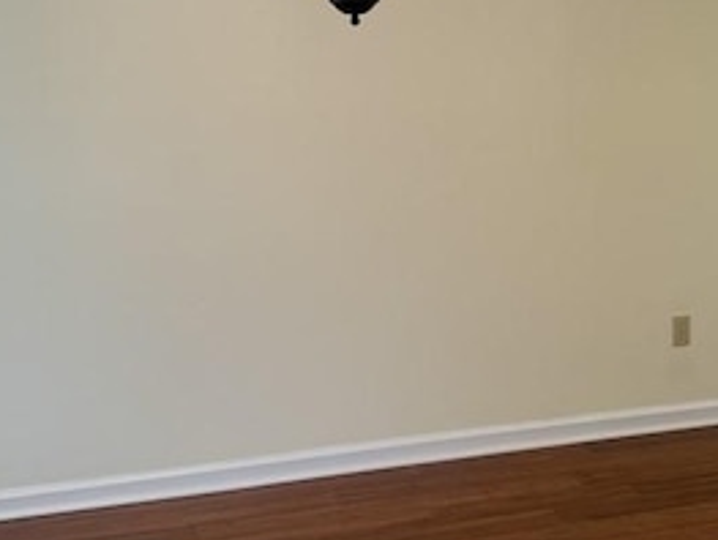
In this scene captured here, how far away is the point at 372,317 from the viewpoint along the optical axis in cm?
410

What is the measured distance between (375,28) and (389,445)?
1.40m

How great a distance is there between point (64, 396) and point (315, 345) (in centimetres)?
78

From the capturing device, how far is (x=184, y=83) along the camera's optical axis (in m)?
3.82

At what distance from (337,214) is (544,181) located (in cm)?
72

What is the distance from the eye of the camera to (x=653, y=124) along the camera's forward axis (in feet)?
13.7

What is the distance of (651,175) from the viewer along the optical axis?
421 centimetres

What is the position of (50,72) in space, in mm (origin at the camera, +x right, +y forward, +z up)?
(-914, 3748, 600)

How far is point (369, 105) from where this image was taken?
12.9 ft

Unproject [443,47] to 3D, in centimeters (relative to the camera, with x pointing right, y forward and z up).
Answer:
(28, 395, 73)

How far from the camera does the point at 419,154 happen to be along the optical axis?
13.2 ft

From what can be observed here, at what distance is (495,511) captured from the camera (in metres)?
3.82

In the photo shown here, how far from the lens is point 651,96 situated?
415 cm

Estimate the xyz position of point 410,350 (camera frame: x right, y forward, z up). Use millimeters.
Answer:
(181, 4145, -268)

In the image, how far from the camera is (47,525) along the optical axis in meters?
3.91

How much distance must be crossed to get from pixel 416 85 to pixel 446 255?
58 cm

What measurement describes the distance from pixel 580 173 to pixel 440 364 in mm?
813

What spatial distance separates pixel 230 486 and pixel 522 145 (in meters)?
1.47
